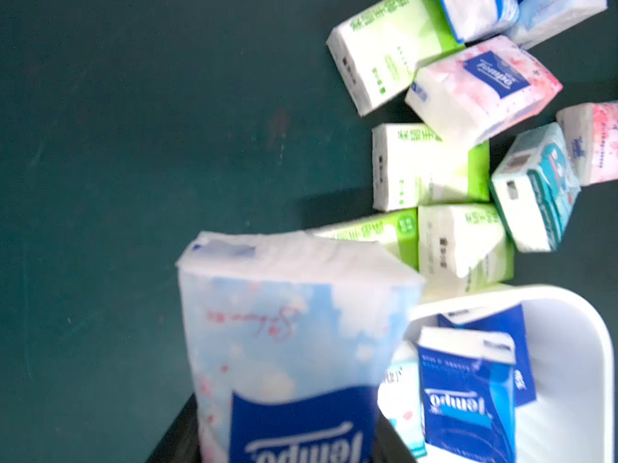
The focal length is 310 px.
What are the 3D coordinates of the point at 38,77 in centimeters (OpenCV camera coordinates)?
(-16.9, -9.0, 17.7)

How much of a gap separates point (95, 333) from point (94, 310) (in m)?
0.015

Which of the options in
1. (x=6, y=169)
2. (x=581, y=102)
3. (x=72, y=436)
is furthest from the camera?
(x=581, y=102)

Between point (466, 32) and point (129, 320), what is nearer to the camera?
point (466, 32)

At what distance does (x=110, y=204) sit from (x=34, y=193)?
1.84 inches

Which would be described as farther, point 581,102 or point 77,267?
point 581,102

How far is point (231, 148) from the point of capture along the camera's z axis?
0.204m

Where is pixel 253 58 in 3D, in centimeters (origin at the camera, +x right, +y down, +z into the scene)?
(-3.8, -10.8, 20.2)

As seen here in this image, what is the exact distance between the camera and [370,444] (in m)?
0.069

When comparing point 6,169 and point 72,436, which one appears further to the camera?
point 72,436

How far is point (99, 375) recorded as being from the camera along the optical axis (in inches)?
7.86

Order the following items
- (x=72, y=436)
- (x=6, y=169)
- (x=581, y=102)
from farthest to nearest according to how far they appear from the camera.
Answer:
(x=581, y=102)
(x=72, y=436)
(x=6, y=169)

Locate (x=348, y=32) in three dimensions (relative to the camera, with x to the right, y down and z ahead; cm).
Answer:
(2.2, -11.2, 18.6)

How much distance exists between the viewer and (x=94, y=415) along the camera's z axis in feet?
0.661

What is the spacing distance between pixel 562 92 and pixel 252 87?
0.235 meters

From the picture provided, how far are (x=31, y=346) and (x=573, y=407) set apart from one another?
366 millimetres

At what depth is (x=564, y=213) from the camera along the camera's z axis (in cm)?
20.9

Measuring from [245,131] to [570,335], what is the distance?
0.805ft

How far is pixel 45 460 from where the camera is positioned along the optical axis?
7.78 inches

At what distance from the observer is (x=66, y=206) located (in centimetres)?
18.6

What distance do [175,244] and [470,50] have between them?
0.727 feet

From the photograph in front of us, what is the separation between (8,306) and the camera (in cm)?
18.4

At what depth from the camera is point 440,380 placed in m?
0.201
